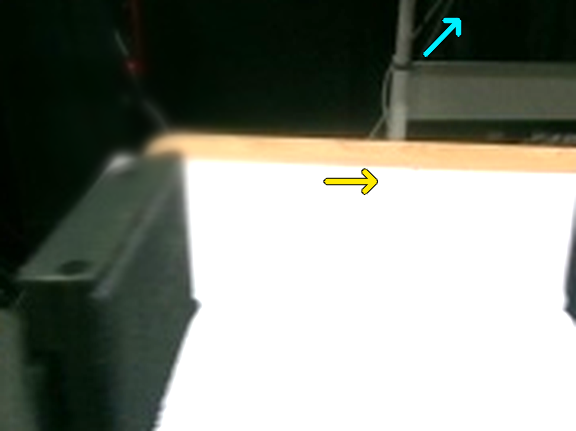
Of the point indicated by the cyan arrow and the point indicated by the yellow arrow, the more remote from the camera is the point indicated by the cyan arrow.
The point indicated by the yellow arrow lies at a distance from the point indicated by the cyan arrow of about 1.9 meters.
